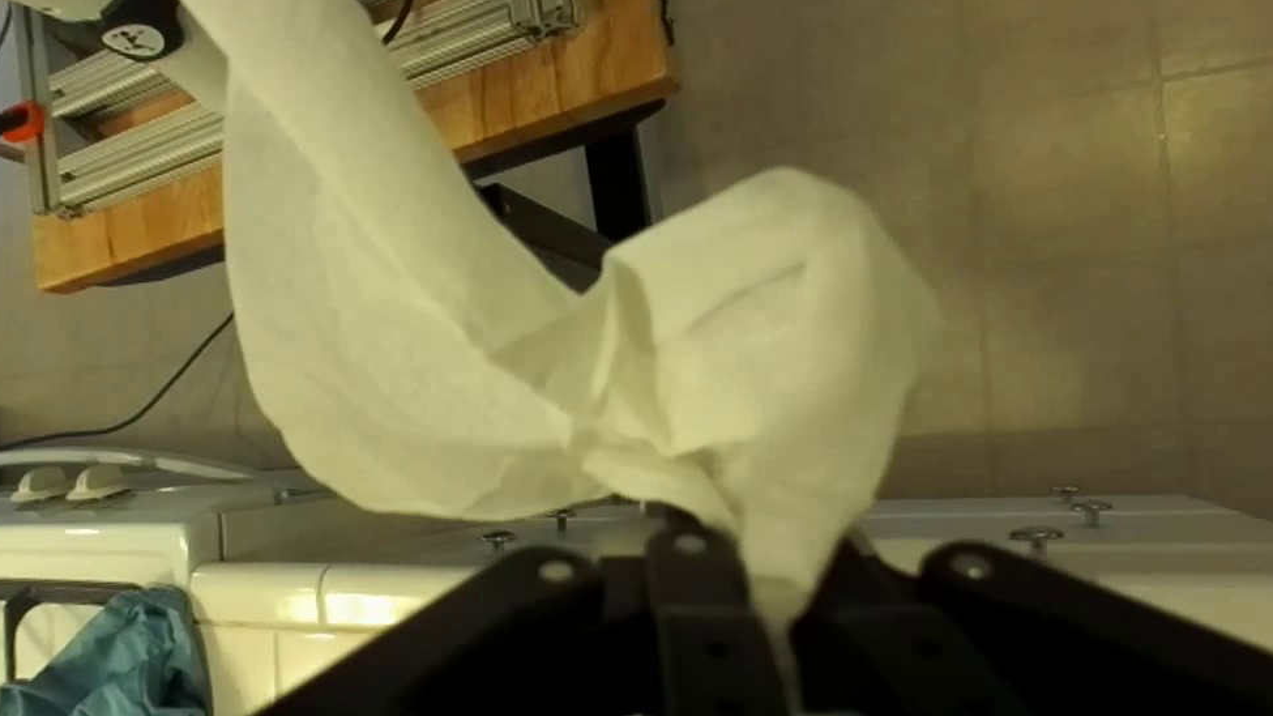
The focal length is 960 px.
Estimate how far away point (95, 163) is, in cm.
82.5
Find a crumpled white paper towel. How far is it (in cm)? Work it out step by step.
Position in the image: (396, 254)
Edges: (222, 154), (877, 487)
Span in the image = √((877 − 222)² + (487 − 154)²) = 735 px
True span ≈ 11.5 cm
Depth = focal length × true span / span in the image = 960 × 11.5 / 735 = 15.0 cm
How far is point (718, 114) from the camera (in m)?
1.525
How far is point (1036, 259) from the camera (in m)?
1.359
